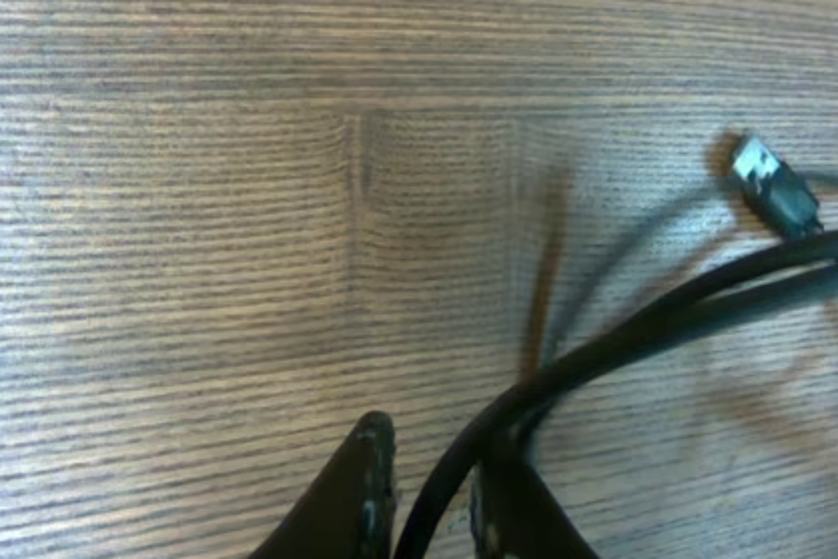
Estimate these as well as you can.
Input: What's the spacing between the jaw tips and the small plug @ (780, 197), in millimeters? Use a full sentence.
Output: The small plug @ (780, 197) is located 123 mm from the end effector's fingertips.
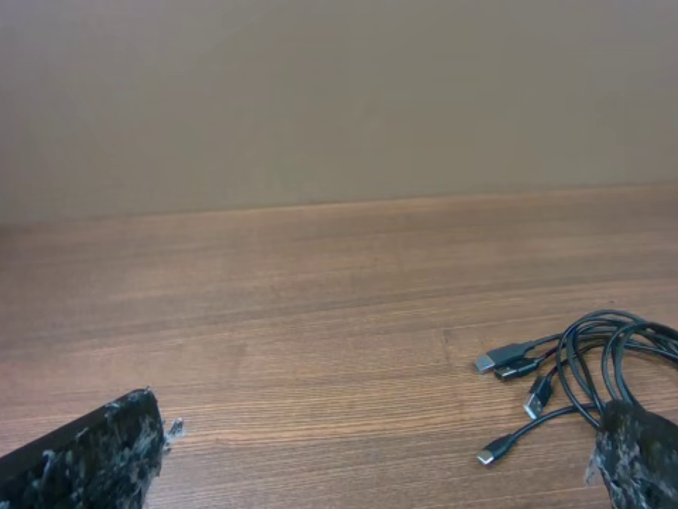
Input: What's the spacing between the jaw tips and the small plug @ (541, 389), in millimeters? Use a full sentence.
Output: The small plug @ (541, 389) is located 255 mm from the end effector's fingertips.
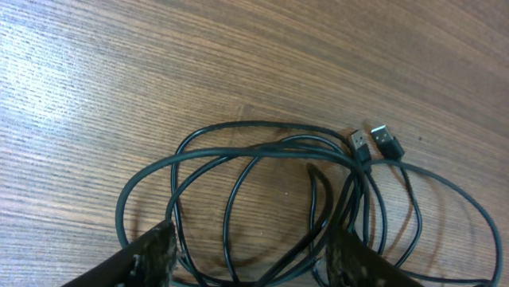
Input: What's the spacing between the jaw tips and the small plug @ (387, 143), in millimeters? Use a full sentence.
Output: The small plug @ (387, 143) is located 156 mm from the end effector's fingertips.
